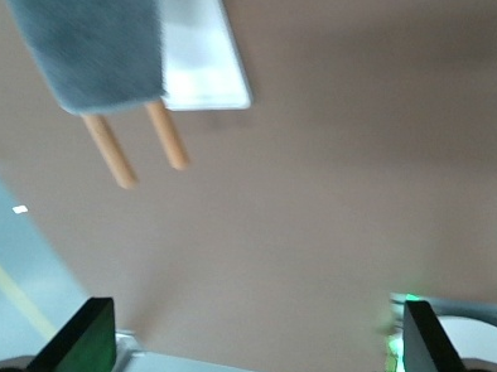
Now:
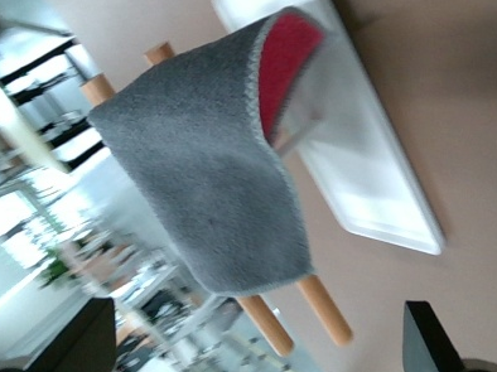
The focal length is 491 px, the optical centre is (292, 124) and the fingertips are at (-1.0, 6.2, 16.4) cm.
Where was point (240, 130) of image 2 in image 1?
out of view
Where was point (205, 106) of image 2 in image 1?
out of view
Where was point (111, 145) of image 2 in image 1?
out of view
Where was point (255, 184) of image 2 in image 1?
[130, 4]
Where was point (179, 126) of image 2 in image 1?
out of view
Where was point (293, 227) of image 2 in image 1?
[155, 50]
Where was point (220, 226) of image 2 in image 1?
[96, 42]
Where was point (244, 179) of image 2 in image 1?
out of view
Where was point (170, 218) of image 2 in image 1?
[46, 35]
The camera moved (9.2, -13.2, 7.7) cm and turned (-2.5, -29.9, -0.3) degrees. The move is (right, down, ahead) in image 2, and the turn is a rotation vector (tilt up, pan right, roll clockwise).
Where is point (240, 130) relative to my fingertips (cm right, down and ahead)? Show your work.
Same point in image 1: out of view, so can't triangulate
Depth by eye: about 22.9 cm
Right of the camera = (x - centre x) * depth / focal length = (240 - 292) * 22.9 / 491 = -2.4 cm
Down from the camera = (y - centre y) * depth / focal length = (130 - 124) * 22.9 / 491 = 0.3 cm
Offset = (right, down, depth) - fingertips = (-2.4, 0.3, 22.9) - (-1.0, 6.2, 16.4) = (-1.4, -5.9, 6.5) cm
Between the fingers? no
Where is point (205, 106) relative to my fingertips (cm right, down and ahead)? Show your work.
Same point in image 1: out of view, so can't triangulate
Depth by eye: about 22.9 cm
Right of the camera = (x - centre x) * depth / focal length = (205 - 292) * 22.9 / 491 = -4.1 cm
Down from the camera = (y - centre y) * depth / focal length = (106 - 124) * 22.9 / 491 = -0.8 cm
Offset = (right, down, depth) - fingertips = (-4.1, -0.8, 22.9) - (-1.0, 6.2, 16.4) = (-3.1, -7.0, 6.5) cm
Between the fingers? no
